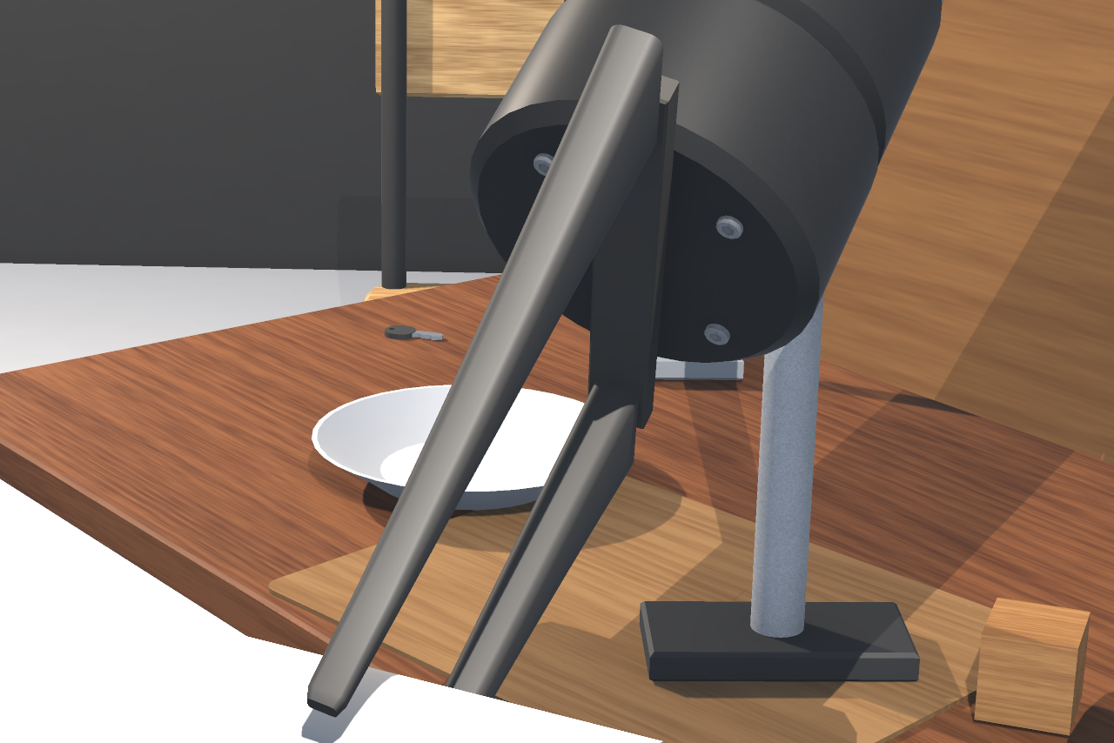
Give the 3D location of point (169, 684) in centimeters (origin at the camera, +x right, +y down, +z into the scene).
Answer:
(-6.0, 4.9, 36.6)

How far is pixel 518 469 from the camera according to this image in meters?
1.341

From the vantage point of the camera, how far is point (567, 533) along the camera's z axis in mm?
462

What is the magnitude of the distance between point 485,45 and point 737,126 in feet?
7.099

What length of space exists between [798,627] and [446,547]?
218mm

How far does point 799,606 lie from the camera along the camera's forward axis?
1105 mm

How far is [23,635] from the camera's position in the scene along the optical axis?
9.282 feet

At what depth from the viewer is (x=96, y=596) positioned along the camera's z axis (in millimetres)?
2943

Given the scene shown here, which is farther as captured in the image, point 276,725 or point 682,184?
point 682,184

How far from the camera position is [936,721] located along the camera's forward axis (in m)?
1.065

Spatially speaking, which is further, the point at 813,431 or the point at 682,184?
the point at 813,431

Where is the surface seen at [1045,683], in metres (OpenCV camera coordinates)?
(0.218, 0.139, 1.046)

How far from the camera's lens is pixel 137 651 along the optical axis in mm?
372

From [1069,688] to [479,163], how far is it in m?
0.664

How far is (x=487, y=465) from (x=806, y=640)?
298mm

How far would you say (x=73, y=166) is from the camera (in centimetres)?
431.5

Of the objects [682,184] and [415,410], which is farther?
[415,410]
